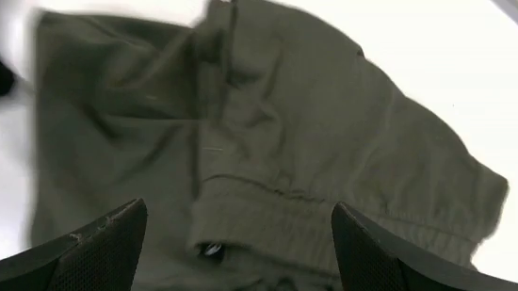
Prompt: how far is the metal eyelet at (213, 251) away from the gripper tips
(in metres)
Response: 0.104

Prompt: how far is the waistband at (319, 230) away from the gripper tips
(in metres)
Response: 0.102

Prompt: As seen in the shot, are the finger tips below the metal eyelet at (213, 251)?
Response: no

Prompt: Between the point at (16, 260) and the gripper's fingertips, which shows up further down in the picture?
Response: the point at (16, 260)

